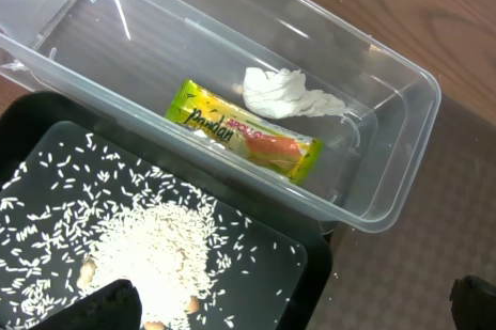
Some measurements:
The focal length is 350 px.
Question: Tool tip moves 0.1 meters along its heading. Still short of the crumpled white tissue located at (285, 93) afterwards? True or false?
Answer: True.

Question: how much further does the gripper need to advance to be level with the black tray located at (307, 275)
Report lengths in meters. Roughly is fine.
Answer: 0.17 meters more.

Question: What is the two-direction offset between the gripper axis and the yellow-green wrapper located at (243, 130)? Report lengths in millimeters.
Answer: Move the gripper 45 millimeters to the left and 30 millimeters down.

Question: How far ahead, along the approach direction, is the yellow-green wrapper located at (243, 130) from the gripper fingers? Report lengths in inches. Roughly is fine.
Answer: 9 inches from the fingertips.

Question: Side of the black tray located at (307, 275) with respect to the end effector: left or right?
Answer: right

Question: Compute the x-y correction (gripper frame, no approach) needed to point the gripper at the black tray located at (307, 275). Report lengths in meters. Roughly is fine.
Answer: The alignment correction needed for the black tray located at (307, 275) in the gripper frame is 0.01 meters to the right and 0.15 meters down.

